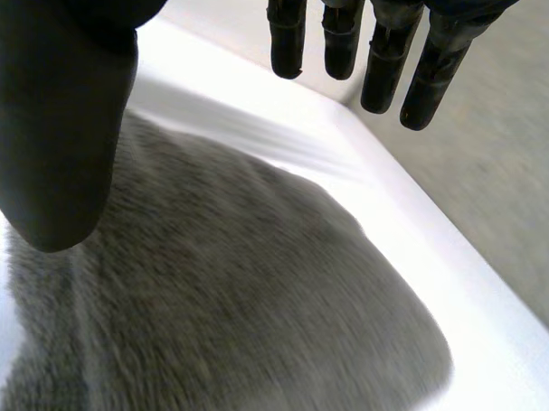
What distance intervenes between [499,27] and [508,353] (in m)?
0.550

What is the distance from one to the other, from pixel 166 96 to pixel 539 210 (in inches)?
21.98

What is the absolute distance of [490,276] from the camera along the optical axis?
0.541 meters

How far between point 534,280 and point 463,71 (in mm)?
387

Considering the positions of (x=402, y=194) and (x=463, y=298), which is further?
(x=402, y=194)

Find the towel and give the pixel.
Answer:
(222, 303)

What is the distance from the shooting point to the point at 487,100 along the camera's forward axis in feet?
2.037

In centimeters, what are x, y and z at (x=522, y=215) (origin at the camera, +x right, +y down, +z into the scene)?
(39.0, 1.6, 55.8)

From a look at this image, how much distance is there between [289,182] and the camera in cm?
37.9

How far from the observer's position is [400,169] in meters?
0.707

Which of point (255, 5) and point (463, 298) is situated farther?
point (255, 5)

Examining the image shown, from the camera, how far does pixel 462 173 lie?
637 mm

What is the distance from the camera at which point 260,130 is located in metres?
0.450

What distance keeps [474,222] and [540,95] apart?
22.5cm

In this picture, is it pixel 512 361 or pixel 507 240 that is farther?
pixel 507 240

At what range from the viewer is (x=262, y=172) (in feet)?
1.165

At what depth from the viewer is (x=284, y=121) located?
0.524m

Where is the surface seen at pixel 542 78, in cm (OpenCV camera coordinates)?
(42.5, -20.2, 56.0)
